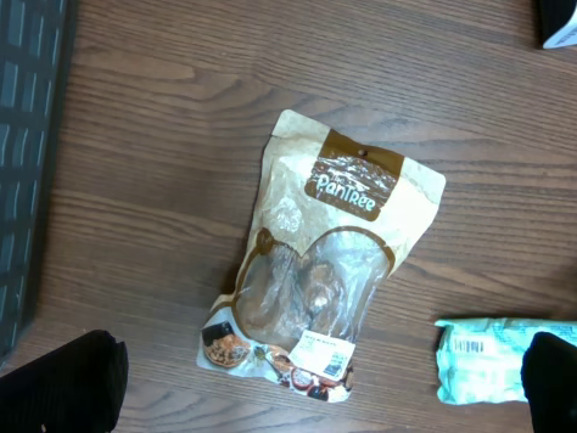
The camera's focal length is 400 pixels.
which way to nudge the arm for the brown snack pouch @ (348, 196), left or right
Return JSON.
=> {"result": "right"}
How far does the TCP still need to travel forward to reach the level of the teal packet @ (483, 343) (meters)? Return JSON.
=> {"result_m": 0.193}
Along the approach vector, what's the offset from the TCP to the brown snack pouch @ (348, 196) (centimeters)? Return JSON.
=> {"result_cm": 23.5}
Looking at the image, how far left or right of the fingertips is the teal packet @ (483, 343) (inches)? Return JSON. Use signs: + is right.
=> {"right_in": 6.1}
